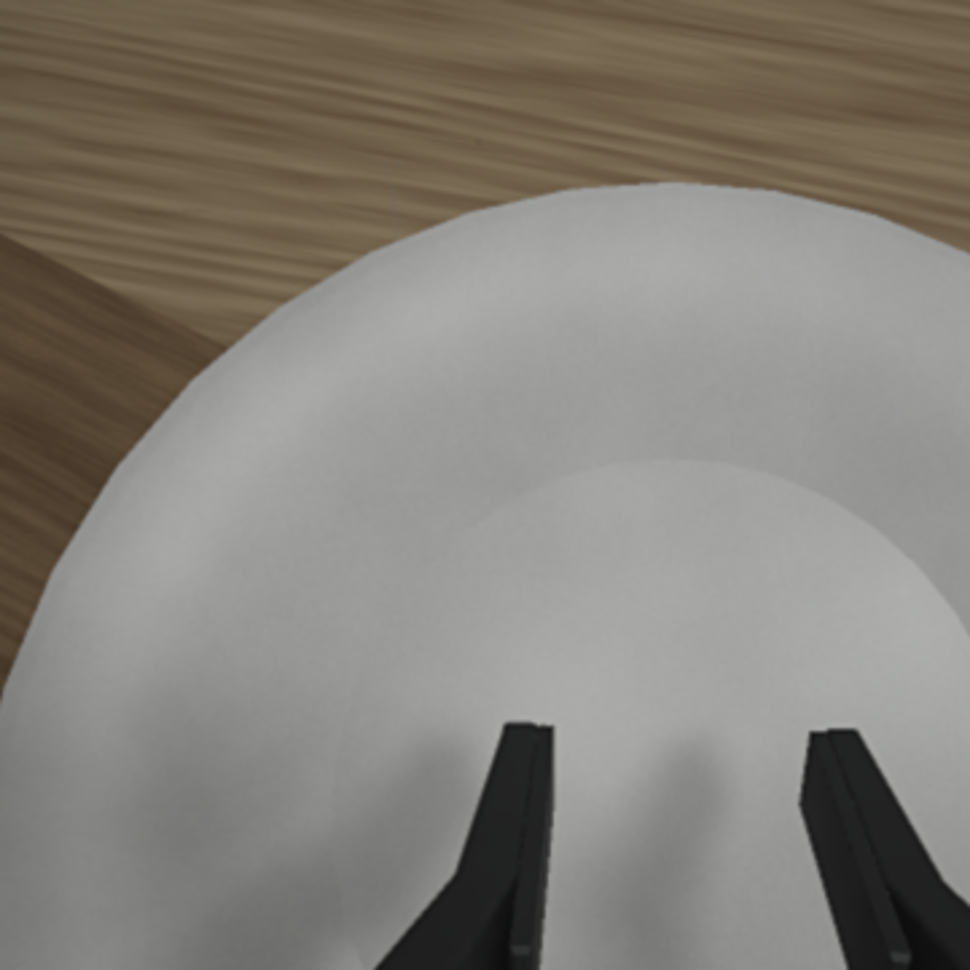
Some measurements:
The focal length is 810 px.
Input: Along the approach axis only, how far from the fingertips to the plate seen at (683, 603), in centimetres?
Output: roughly 3.4 cm
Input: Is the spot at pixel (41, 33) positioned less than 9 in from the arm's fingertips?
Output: yep
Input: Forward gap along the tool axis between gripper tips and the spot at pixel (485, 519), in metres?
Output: roughly 0.041 m
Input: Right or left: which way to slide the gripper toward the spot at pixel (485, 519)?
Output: left
